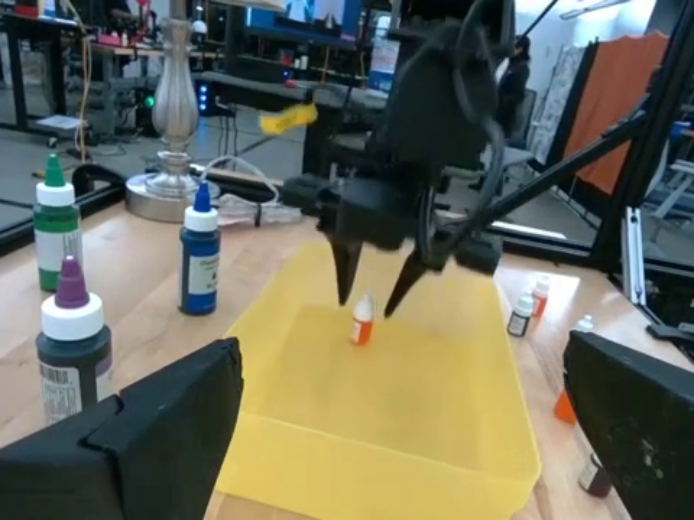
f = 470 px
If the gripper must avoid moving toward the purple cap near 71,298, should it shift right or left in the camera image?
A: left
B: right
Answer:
B: right
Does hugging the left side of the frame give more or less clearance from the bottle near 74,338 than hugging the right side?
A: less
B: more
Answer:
A: less
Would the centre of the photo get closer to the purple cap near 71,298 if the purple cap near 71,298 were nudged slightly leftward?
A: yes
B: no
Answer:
B: no
